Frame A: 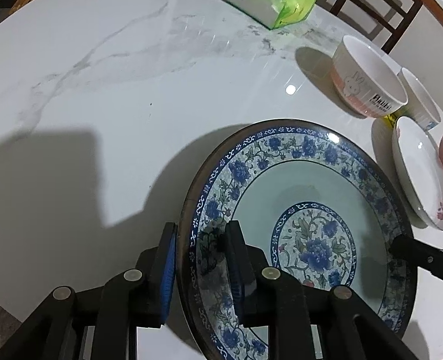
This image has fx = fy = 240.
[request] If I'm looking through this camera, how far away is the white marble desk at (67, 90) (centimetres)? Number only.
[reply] 16.2
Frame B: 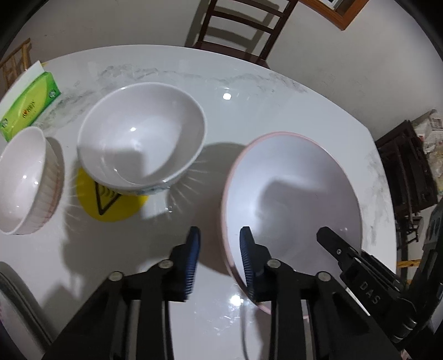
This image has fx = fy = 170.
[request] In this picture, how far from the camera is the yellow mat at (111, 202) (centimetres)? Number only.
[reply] 14.9
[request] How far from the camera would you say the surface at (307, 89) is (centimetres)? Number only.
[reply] 35.3
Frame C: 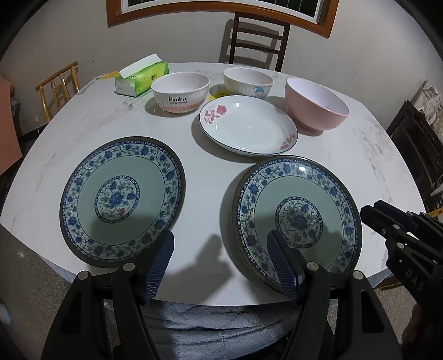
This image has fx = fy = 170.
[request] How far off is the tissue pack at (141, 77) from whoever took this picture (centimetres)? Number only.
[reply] 32.6
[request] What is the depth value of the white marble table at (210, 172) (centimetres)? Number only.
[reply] 23.9
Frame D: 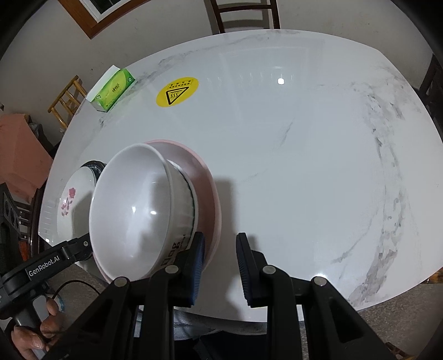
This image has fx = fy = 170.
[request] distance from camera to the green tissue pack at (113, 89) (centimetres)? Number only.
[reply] 34.5
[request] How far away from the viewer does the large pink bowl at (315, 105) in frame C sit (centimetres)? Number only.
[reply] 23.6
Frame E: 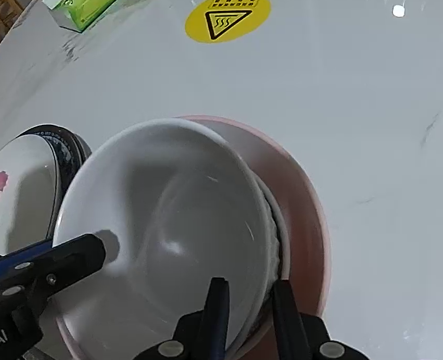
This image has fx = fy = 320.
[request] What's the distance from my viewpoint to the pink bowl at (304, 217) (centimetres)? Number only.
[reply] 13.4
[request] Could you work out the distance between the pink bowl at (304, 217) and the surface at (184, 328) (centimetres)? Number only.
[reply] 7.3
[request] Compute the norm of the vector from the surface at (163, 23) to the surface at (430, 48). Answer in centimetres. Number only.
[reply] 29.7
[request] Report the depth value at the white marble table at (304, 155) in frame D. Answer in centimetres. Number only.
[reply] 19.5
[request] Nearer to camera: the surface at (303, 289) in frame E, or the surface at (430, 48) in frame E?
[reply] surface at (303, 289) in frame E
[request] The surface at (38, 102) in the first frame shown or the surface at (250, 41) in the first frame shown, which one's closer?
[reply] surface at (38, 102) in the first frame shown
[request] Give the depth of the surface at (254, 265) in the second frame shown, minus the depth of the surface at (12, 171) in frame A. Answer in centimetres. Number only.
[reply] -4.6
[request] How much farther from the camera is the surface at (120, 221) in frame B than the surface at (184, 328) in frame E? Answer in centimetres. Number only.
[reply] 6.0
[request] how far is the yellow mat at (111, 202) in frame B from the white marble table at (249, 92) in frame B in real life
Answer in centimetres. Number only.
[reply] 27.4
